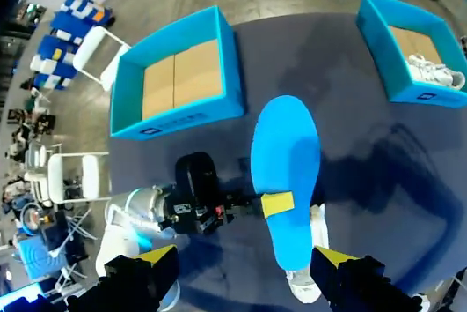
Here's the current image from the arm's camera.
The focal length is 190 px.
Confirm or deny: the insole is wider than 4 inches. Reply YES or NO.
Answer:
NO.
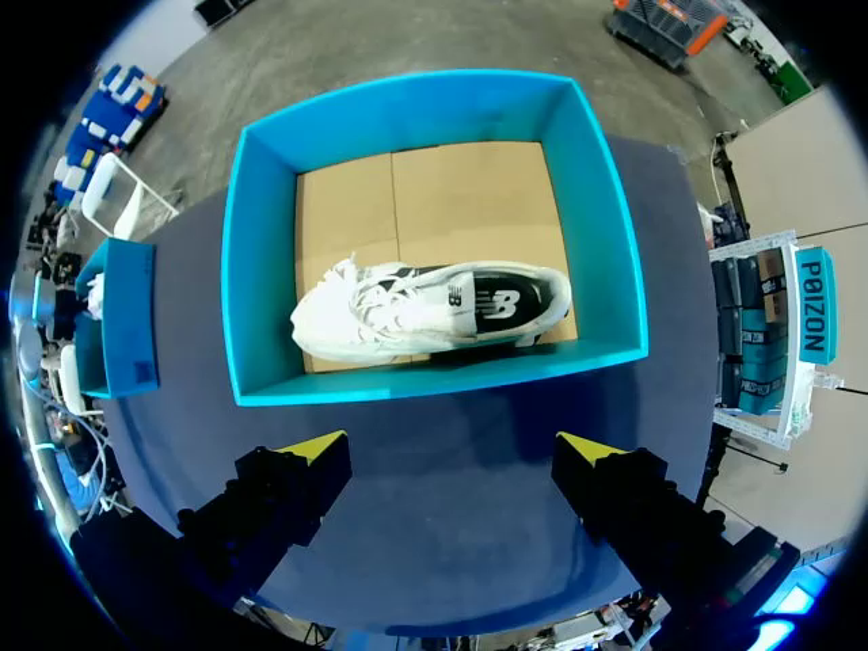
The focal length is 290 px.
Confirm or deny: the white sneaker is wider than 5 inches. Reply YES or NO.
Answer:
NO.
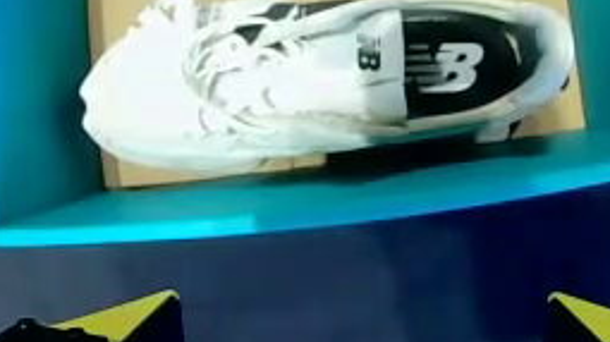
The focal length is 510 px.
Confirm or deny: the boxed shoe is wider than 2 inches. Reply YES or NO.
Answer:
YES.
